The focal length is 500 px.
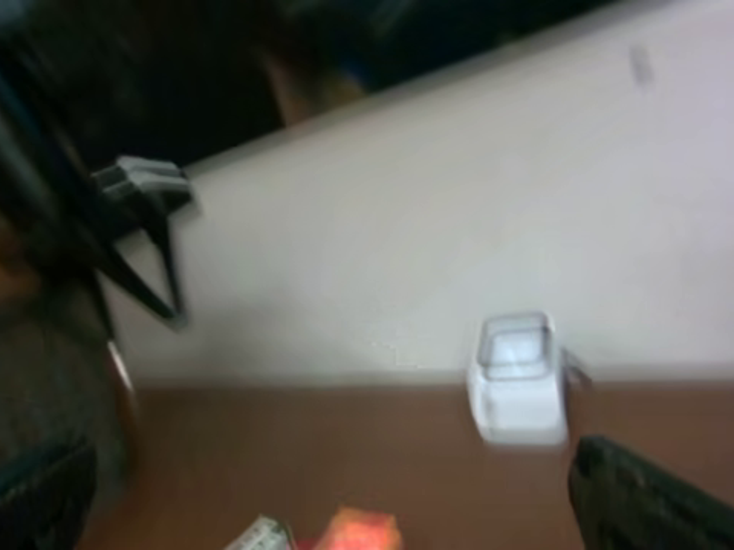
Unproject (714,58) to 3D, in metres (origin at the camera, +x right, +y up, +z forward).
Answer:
(0.328, 0.205, 0.490)

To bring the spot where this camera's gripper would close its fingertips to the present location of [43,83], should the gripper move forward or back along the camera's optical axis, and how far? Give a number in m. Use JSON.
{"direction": "forward", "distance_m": 0.217}

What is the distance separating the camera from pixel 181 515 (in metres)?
0.55

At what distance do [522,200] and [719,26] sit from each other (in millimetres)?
237

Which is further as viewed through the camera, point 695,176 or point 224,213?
point 224,213

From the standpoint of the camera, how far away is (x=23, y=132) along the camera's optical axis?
0.975ft

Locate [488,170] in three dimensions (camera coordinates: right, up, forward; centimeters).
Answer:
(14.6, 12.7, 61.2)

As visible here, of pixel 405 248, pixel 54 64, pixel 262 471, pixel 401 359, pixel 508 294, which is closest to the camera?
pixel 54 64

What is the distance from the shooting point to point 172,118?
2.666ft

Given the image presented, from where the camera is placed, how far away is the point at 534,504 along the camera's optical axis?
43.9cm

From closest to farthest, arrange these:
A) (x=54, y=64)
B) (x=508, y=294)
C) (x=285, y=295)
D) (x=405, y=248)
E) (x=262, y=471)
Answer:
(x=54, y=64), (x=262, y=471), (x=508, y=294), (x=405, y=248), (x=285, y=295)

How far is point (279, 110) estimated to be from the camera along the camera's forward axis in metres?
0.71

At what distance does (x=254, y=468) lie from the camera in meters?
0.61

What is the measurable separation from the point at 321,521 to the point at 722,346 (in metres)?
0.46

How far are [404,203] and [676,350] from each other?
359 millimetres

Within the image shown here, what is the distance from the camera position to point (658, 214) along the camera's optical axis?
21.51 inches

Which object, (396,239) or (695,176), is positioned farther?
(396,239)

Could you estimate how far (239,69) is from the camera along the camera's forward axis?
0.72m

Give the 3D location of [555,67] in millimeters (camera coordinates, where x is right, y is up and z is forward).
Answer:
(204, 225, 551)

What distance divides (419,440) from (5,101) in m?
0.51

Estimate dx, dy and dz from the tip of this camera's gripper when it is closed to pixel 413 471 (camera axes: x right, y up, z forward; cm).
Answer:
(5.6, -17.4, 43.5)

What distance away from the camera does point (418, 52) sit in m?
0.60

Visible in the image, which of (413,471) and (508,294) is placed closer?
(413,471)

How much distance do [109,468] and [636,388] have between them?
0.67 metres

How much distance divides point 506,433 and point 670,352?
0.22 m

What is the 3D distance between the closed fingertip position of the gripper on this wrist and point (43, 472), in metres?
0.05

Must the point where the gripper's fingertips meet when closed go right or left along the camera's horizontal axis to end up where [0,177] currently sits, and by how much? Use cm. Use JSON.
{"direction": "left", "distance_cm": 22.2}
